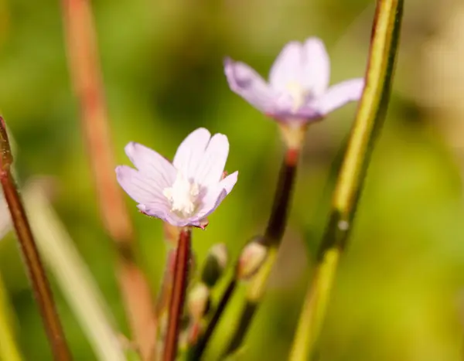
Query: What is the depth value of the unopened flower bud @ (214, 264) in inches? Round it. Answer in a sentence.
Result: The unopened flower bud @ (214, 264) is at a depth of 2 inches.
Query: Less than 2 inches between the lens and the blurred pink flower @ (294, 83)? Answer yes or no.
Result: no
Query: The spot at pixel (129, 284) and the flower center @ (182, 195): which is further from the camera? Answer in a sentence.
Result: Of the spot at pixel (129, 284) and the flower center @ (182, 195), the more distant from the viewpoint is the spot at pixel (129, 284).
